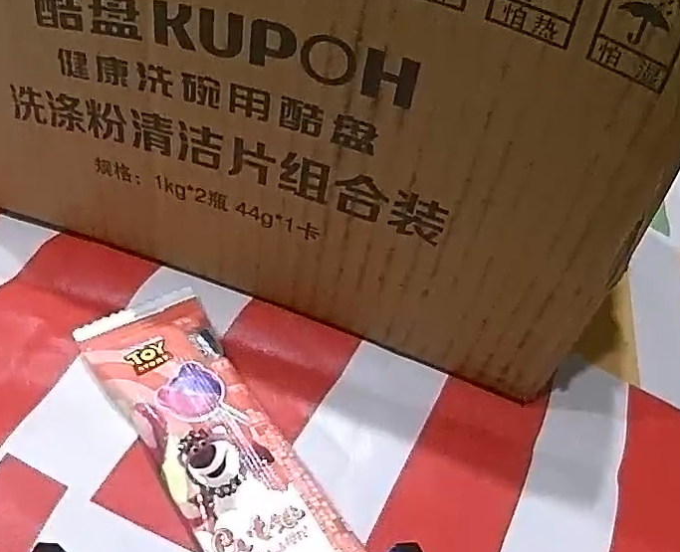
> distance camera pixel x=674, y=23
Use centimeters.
I'd estimate 10.1 centimeters.
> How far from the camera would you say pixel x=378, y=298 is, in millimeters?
Depth: 178 millimeters.
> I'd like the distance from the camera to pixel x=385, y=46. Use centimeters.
The depth is 12.7 centimeters.
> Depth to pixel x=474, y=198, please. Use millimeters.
I'd say 145 millimeters.
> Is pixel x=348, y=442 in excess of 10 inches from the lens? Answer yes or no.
no
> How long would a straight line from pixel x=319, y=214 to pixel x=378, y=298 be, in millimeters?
31 millimeters
